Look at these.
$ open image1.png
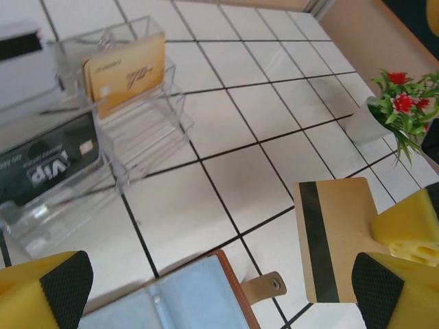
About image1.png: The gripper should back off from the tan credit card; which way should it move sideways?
right

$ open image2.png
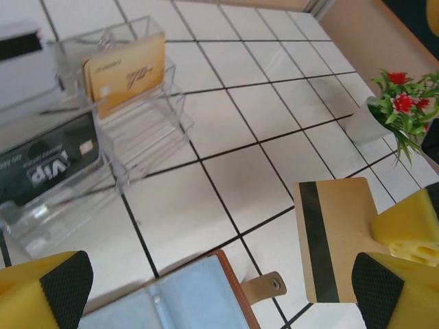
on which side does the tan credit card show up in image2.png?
left

